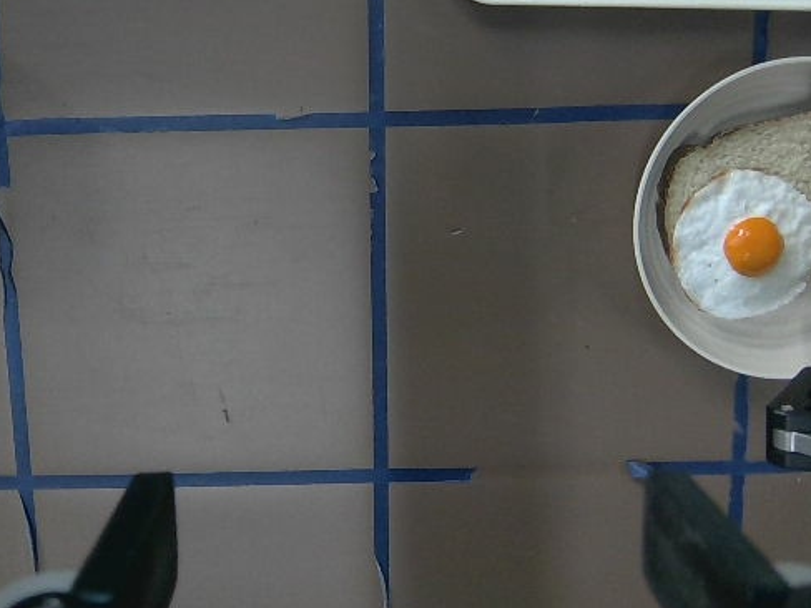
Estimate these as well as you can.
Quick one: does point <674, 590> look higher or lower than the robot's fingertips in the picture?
In the picture, point <674, 590> appears lower than the robot's fingertips.
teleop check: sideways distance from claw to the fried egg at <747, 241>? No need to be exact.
Around 23 cm to the right.
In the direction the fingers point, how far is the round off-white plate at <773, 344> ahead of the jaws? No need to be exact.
Around 33 cm forward.
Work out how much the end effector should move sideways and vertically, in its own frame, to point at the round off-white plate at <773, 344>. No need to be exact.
Move the gripper 26 cm to the right and 6 cm down.
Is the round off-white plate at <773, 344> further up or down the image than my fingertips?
The round off-white plate at <773, 344> is further up in the image.
